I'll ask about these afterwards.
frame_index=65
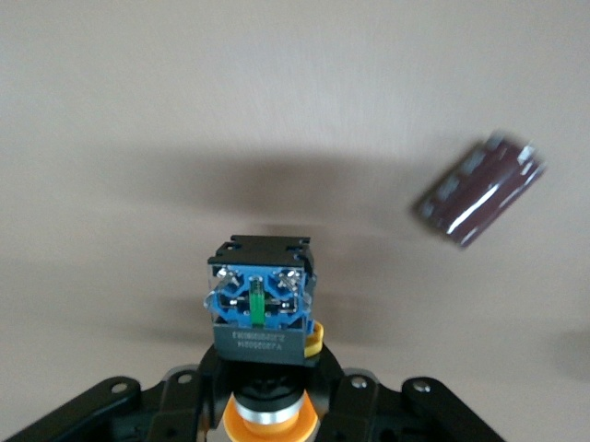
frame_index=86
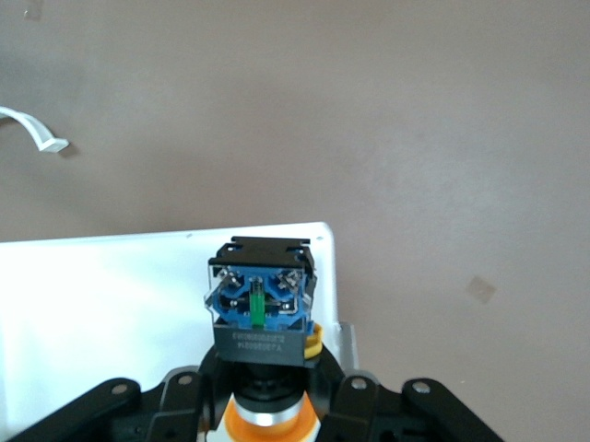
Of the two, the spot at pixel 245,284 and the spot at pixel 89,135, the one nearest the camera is the spot at pixel 245,284.
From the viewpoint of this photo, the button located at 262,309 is 0.120 m away.
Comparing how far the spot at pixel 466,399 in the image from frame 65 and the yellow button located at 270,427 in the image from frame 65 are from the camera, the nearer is the yellow button located at 270,427 in the image from frame 65.
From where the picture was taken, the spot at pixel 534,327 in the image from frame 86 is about 0.423 m away.
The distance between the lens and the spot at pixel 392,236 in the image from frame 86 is 0.441 m.
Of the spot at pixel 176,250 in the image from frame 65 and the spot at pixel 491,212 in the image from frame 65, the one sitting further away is the spot at pixel 176,250 in the image from frame 65.
